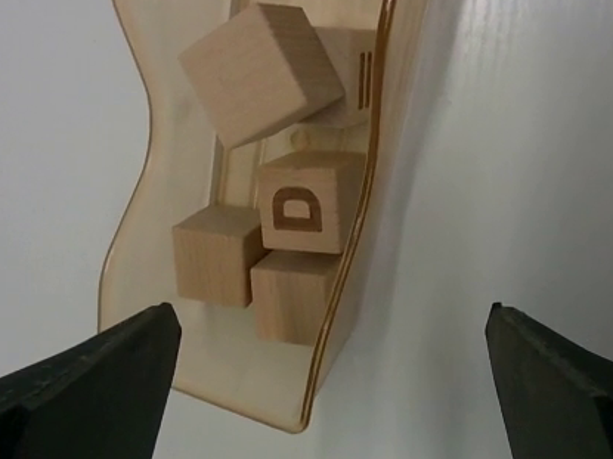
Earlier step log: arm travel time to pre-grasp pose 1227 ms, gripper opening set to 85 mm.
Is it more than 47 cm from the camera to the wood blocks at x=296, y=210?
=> no
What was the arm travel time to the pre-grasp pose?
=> 1227 ms
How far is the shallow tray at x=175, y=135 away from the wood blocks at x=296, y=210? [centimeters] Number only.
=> 7.5
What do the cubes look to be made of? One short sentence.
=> They look like bare, light-coloured wood.
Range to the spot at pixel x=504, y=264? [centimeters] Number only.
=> 21.1
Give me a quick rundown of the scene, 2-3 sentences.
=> A light wooden tray with curved sides and a darker rim sits on a plain pale grey surface, with several wooden cubes inside. One cube shows a dark letter D, and another is tilted on top of the pile. Two dark gripper fingers come in from the lower left and lower right corners.
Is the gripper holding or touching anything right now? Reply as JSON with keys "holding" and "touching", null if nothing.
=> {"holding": null, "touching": null}
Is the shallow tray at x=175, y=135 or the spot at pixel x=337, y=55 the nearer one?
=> spot at pixel x=337, y=55
